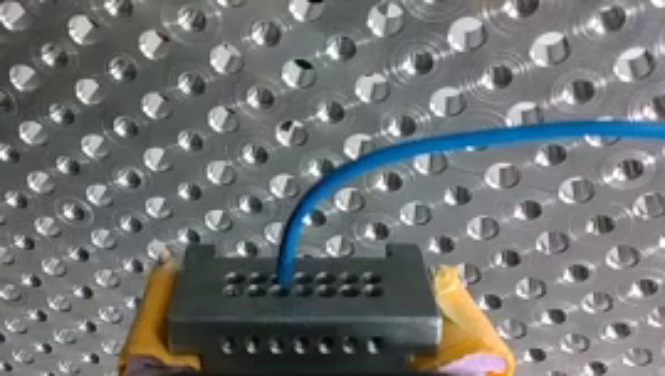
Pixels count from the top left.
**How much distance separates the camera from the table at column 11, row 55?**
Looks like 21.0 cm.

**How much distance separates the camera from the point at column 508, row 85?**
Looks like 19.3 cm.

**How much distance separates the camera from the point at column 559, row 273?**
Looks like 23.0 cm.

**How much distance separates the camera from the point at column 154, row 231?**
Looks like 24.6 cm.

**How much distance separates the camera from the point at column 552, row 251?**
Looks like 22.5 cm.

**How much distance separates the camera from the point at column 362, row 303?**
Looks like 11.3 cm.

